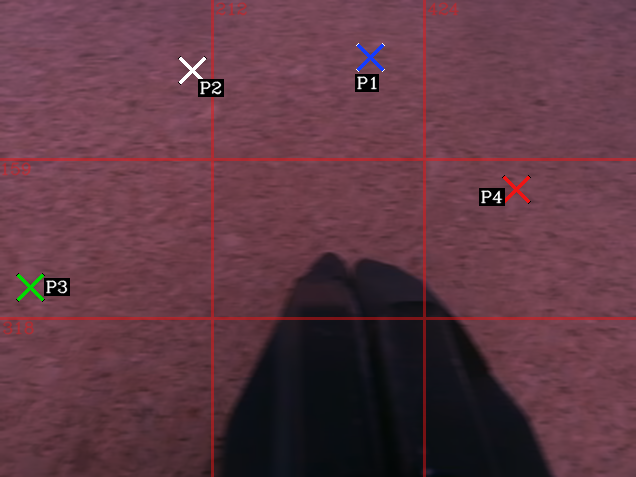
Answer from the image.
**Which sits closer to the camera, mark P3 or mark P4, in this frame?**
Mark P3.

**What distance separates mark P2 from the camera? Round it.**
Approximately 6 in.

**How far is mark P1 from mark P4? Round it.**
Approximately 2 in.

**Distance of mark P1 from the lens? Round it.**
Approximately 6 in.

